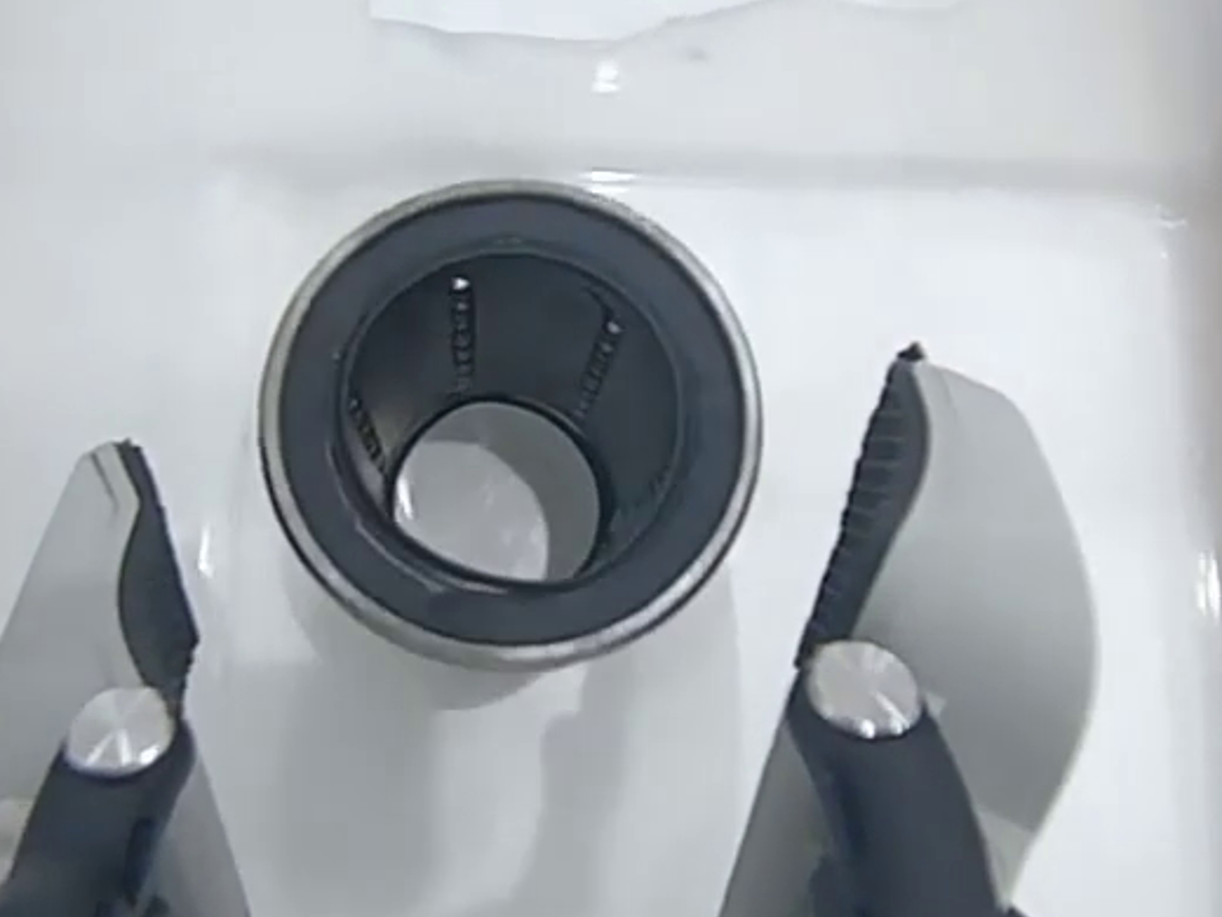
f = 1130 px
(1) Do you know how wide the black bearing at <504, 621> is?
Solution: 5.1 cm
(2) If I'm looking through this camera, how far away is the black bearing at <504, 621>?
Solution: 11.1 cm
